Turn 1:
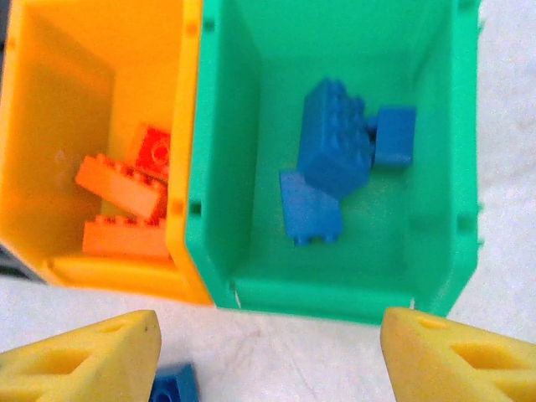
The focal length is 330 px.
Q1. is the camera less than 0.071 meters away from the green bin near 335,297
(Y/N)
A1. N

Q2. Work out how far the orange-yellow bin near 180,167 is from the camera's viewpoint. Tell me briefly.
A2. It's about 0.155 meters away.

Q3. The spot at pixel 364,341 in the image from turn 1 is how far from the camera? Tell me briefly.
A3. It's 0.204 meters away.

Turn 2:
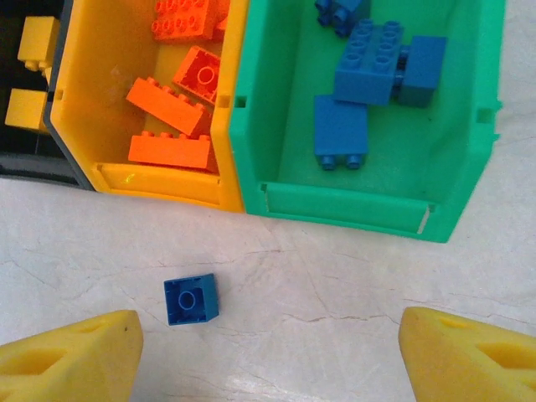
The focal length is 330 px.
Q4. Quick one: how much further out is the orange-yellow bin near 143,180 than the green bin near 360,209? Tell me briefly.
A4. by 0.039 meters

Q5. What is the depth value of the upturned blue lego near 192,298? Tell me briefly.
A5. 0.240 meters from the camera.

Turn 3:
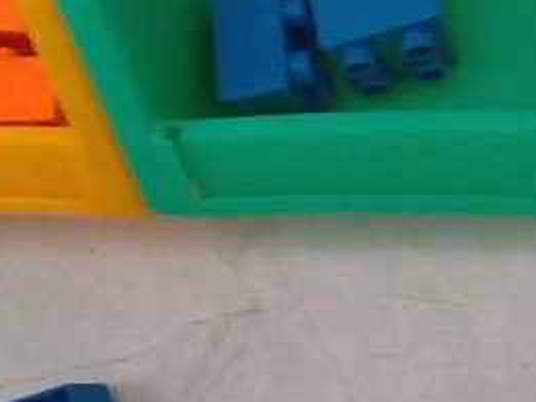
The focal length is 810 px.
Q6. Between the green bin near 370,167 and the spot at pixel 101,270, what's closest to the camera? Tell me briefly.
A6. The green bin near 370,167 is closer to the camera.

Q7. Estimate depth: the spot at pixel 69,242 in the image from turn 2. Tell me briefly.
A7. 0.295 meters from the camera.

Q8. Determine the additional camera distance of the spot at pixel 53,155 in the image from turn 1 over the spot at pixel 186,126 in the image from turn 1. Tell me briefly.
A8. by 0.053 meters

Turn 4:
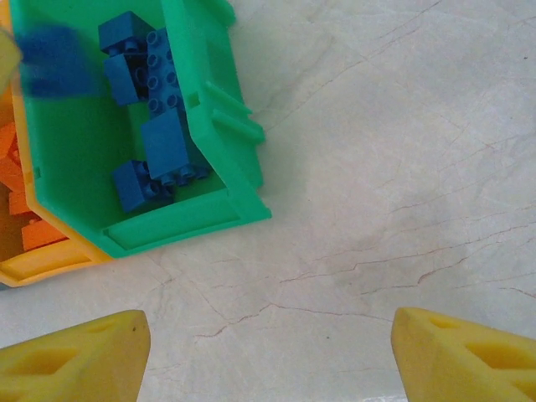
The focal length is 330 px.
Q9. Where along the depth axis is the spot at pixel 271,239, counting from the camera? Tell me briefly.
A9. Around 0.216 meters.

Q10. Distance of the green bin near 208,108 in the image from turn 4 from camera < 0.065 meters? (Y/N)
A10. N

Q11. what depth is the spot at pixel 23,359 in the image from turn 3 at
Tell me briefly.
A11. Roughly 0.270 meters.

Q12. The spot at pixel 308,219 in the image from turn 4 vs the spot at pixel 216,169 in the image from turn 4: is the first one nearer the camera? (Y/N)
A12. N

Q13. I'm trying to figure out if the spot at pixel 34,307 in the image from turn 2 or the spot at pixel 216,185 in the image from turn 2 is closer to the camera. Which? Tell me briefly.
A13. That's the spot at pixel 216,185 in the image from turn 2.

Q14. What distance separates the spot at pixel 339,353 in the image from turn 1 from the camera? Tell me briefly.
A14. 0.207 meters, roughly.

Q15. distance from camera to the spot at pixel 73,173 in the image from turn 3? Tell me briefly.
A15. About 0.224 meters from the camera.

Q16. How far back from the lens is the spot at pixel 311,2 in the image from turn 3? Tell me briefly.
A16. That's 0.221 meters.

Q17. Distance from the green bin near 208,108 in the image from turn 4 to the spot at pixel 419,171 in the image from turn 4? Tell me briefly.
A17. Approximately 0.118 meters.

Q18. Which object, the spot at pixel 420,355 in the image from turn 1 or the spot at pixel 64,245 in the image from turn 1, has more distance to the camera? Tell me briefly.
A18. The spot at pixel 64,245 in the image from turn 1 is the farther one.

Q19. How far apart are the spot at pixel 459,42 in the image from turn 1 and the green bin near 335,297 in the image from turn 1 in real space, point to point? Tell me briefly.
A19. 0.126 meters or so.

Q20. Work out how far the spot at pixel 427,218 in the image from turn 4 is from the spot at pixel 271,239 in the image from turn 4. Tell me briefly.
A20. Best guess: 0.093 meters.

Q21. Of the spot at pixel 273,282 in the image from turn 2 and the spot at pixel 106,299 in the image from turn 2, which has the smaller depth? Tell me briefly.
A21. The spot at pixel 273,282 in the image from turn 2 is the nearer one.

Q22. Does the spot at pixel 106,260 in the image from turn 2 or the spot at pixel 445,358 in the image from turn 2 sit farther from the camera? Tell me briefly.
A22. The spot at pixel 106,260 in the image from turn 2 is further away.

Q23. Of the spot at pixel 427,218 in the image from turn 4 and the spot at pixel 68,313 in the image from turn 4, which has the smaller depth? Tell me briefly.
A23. It's the spot at pixel 427,218 in the image from turn 4.

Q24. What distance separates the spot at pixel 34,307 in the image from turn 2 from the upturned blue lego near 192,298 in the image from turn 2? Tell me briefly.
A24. Around 0.171 meters, point to point.

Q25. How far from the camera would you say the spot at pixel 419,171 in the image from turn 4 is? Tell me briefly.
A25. Around 0.181 meters.

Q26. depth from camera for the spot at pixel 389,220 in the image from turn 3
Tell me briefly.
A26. That's 0.230 meters.

